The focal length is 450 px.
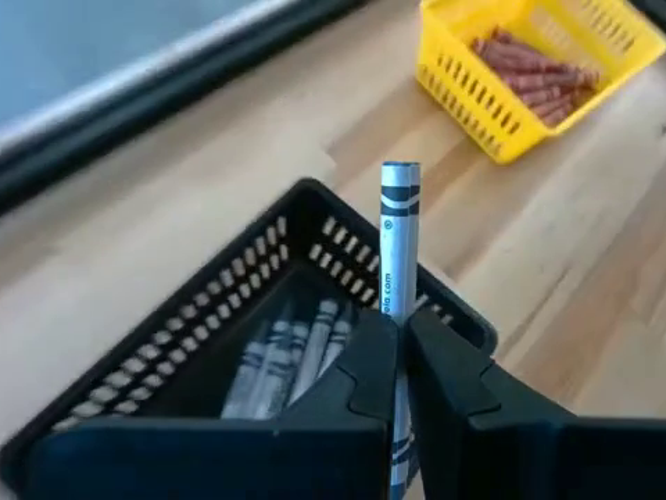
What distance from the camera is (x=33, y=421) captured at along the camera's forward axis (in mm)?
151

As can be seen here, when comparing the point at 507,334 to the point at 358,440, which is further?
the point at 507,334

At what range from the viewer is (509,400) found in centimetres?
6.1

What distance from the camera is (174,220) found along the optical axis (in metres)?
0.24

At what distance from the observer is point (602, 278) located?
27.7 centimetres

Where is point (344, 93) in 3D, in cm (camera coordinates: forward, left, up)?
(29.7, -0.8, 10.3)

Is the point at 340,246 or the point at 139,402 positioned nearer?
the point at 139,402

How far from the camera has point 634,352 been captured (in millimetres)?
260

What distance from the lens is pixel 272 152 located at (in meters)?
0.27

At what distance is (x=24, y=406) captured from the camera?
197 millimetres

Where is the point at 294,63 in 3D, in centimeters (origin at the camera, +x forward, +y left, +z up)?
(29.9, 2.5, 12.3)

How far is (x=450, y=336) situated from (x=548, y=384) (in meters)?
0.19

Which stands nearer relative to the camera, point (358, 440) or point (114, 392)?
point (358, 440)

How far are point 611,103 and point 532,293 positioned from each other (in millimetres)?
195

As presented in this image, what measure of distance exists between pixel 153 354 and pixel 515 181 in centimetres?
24.2

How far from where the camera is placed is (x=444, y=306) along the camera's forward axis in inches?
7.77

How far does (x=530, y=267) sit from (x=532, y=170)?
75 mm

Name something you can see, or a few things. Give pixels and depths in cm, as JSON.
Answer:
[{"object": "black bin", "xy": [190, 346], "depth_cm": 20.0}, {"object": "yellow bin", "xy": [544, 63], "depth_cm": 32.2}, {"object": "grey crayon", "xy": [397, 238], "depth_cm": 9.7}]
